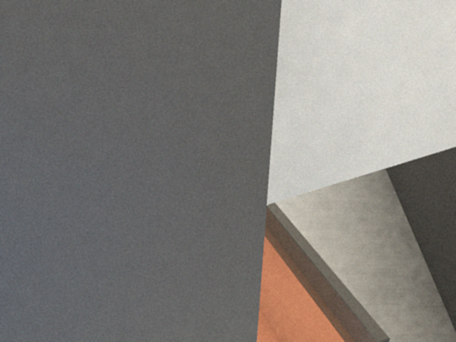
Input: So how far away from us is the spot at [296, 147] in this picture, in cm? Round it. Number only.
Output: 24
Input: So how far away from us is the spot at [280, 278] in this picture, in cm? Round it. Number only.
Output: 52
Input: So how far away from us is the spot at [306, 159] in this picture, in cm? Round it. Number only.
Output: 24
Input: So how far away from us is the spot at [437, 327] in this picture, in cm? Round it. Number only.
Output: 60
